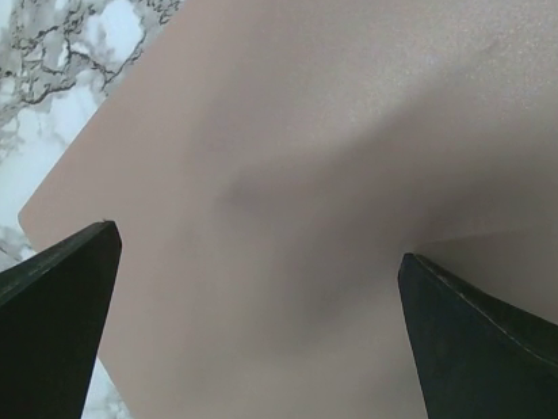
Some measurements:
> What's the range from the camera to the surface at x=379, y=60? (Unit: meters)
0.145 meters.
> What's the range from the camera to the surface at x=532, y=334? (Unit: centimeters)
8.8 centimeters.
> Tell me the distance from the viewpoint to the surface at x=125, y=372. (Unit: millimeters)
242 millimeters.
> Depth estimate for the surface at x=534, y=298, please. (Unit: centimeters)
13.8 centimeters.
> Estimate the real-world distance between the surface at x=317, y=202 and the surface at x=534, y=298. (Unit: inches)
2.6 inches.
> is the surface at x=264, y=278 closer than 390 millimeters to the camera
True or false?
True.
